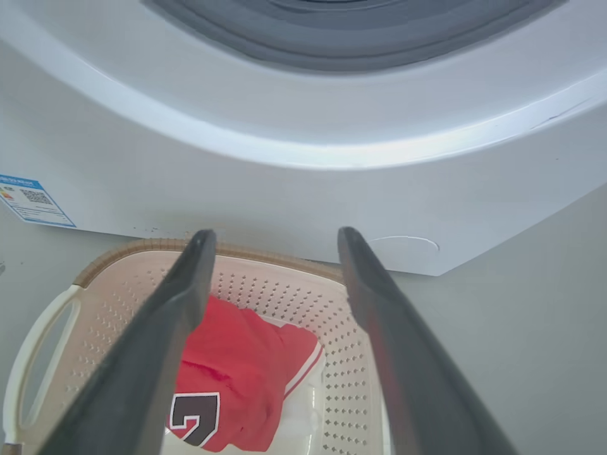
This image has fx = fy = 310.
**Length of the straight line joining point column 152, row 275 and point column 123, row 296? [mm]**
37

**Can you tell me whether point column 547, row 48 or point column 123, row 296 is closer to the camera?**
point column 547, row 48

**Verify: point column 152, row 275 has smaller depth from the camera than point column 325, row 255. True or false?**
true

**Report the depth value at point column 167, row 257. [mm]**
311

